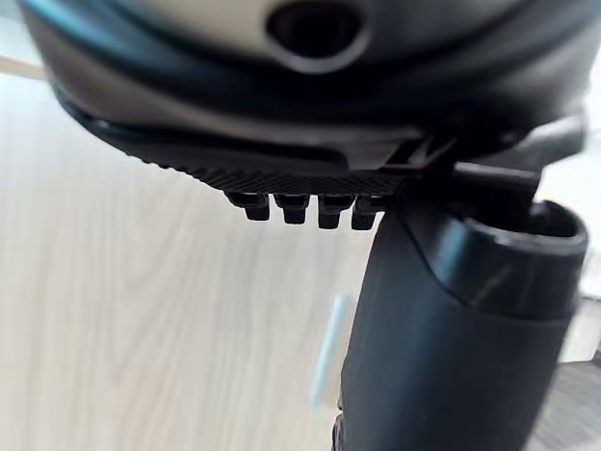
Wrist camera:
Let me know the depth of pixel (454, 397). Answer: 2.0 inches
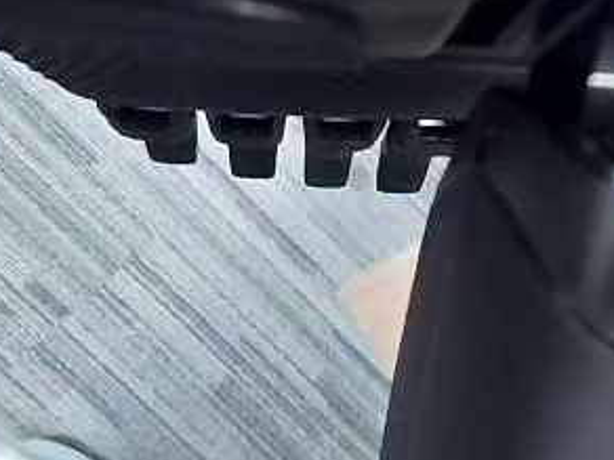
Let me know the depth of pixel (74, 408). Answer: 23.3 inches
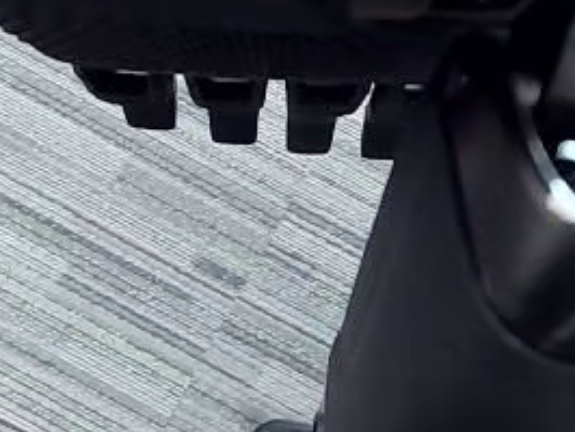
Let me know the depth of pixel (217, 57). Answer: 2.8 inches
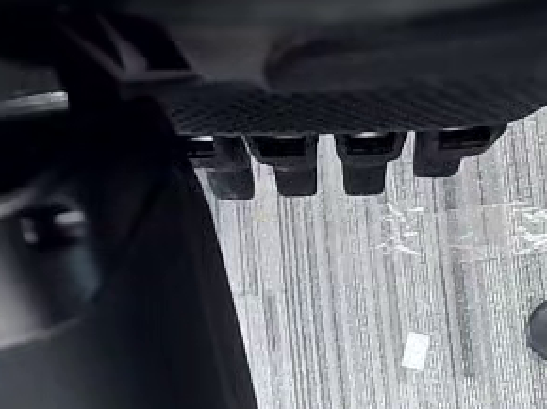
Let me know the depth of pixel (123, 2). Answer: 2.0 inches
